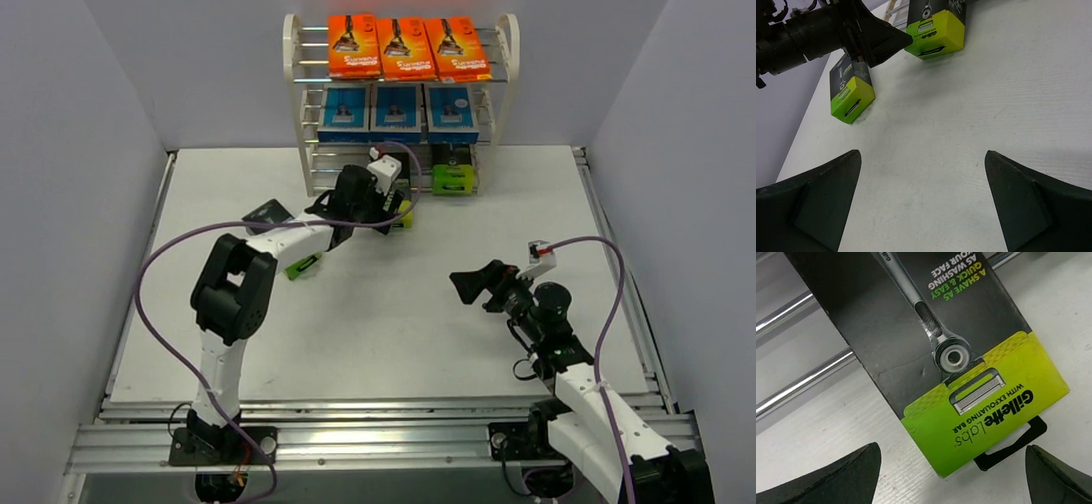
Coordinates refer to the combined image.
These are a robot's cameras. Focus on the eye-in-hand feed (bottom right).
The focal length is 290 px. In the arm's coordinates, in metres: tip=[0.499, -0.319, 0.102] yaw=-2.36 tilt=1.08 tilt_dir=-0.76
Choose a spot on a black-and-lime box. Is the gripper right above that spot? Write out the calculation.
Black-and-lime box: pixel (972, 384)
Where the gripper would land: (957, 453)
Offset right in the picture ≈ 0.008 m
Offset up in the picture ≈ 0.040 m
Picture right, in the arm's axes = (cos(yaw), sin(yaw)) = (cos(-2.36), sin(-2.36)) = (-0.710, -0.704)
Picture up, in the arm's axes = (-sin(yaw), cos(yaw)) = (0.704, -0.710)
Move = offset right × picture right + offset up × picture up = 0.008 × (-0.710, -0.704) + 0.040 × (0.704, -0.710) = (0.022, -0.034) m
New position = tip + move = (0.499, -0.319) + (0.022, -0.034) = (0.521, -0.353) m
Length of the move = √(0.022² + (-0.034)²) = 0.040 m
Lined up (within 0.02 m)? 0.040 ≥ 0.02, so no
